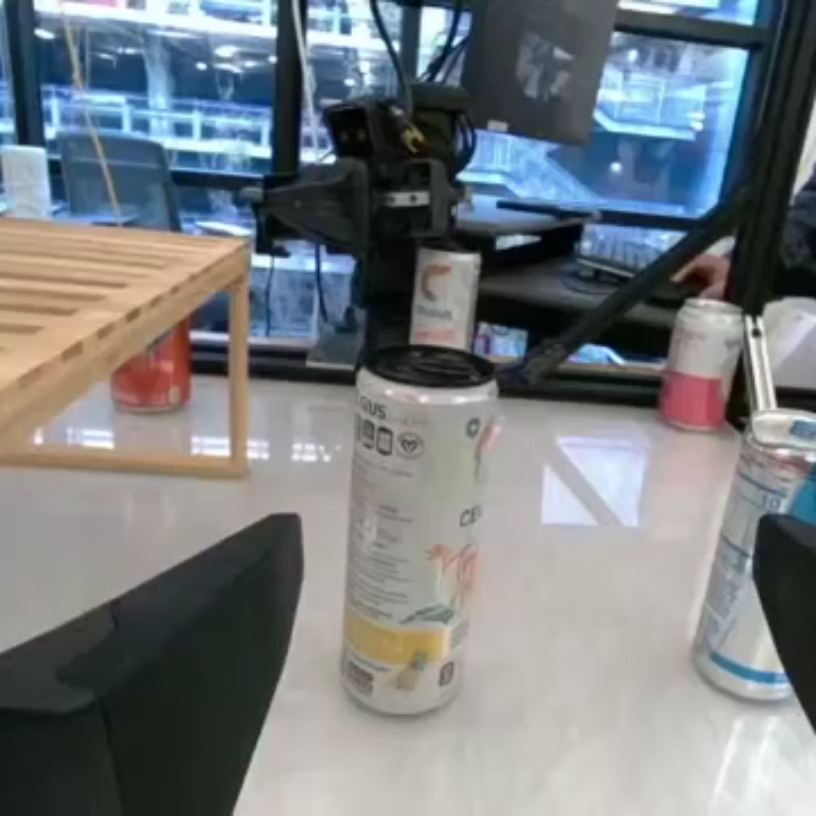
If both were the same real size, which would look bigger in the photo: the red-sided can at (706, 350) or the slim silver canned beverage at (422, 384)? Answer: The slim silver canned beverage.
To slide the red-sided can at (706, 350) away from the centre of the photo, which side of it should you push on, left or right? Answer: Left.
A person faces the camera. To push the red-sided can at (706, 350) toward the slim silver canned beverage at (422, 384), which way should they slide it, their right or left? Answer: Right.
